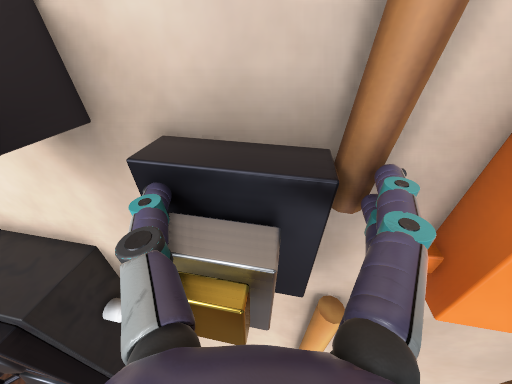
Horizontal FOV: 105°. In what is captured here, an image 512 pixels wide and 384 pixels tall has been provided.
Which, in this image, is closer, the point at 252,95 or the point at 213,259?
the point at 213,259

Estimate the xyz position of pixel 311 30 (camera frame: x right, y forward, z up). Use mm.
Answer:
(27, 97, 79)

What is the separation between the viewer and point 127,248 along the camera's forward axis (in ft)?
0.24

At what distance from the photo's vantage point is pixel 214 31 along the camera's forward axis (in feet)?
0.34

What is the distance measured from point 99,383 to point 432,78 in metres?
0.54

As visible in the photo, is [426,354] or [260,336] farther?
[260,336]

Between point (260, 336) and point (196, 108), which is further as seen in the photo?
point (260, 336)

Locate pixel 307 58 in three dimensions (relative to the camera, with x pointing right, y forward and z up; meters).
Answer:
(0.027, 0.104, 0.070)

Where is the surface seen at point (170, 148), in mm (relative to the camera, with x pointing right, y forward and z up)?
(-54, 126, 28)

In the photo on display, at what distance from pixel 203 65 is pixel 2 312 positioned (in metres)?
0.30

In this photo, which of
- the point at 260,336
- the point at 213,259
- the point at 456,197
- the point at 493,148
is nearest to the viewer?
the point at 213,259

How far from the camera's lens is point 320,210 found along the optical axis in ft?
0.36

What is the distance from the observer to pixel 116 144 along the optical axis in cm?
15.8

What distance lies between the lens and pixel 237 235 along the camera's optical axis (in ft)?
0.34

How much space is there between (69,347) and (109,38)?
334 millimetres

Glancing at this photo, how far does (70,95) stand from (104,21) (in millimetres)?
55

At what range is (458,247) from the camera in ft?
0.43

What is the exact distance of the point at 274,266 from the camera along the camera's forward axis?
88 millimetres

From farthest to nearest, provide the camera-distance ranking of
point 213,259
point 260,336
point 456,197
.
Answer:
1. point 260,336
2. point 456,197
3. point 213,259

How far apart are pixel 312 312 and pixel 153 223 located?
0.26 metres

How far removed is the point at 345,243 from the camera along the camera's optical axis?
177 mm

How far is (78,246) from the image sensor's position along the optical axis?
0.26m

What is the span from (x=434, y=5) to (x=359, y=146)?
52 mm
